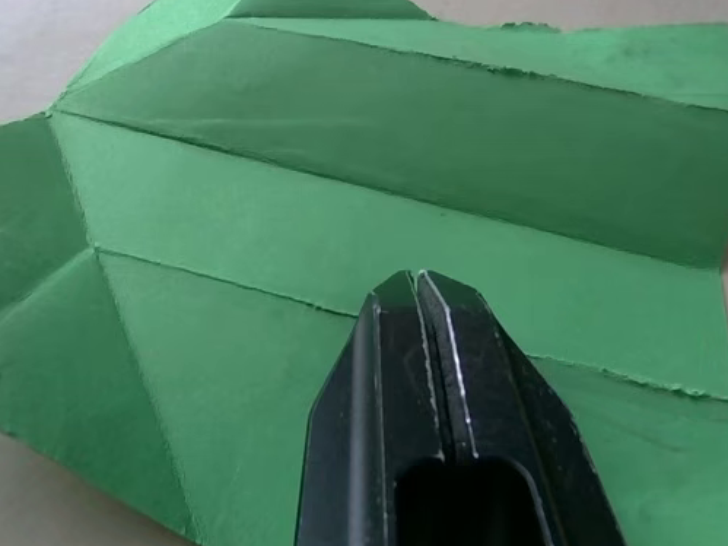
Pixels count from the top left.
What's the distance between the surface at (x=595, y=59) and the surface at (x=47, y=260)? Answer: Going straight from the surface at (x=595, y=59) to the surface at (x=47, y=260) covers 12.0 centimeters.
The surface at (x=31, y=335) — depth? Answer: The surface at (x=31, y=335) is at a depth of 9.0 centimeters.
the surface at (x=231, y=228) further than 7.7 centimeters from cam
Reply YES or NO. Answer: YES
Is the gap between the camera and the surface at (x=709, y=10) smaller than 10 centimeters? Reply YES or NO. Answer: NO
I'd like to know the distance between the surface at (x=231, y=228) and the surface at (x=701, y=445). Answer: The 3D distance between the surface at (x=231, y=228) and the surface at (x=701, y=445) comes to 9.2 centimeters.
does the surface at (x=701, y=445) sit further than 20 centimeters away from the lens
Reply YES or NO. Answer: NO
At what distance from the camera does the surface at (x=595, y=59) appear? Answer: In this image, the depth of the surface at (x=595, y=59) is roughly 12.7 centimeters.
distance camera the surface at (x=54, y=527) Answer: The distance between the camera and the surface at (x=54, y=527) comes out to 8.1 centimeters.
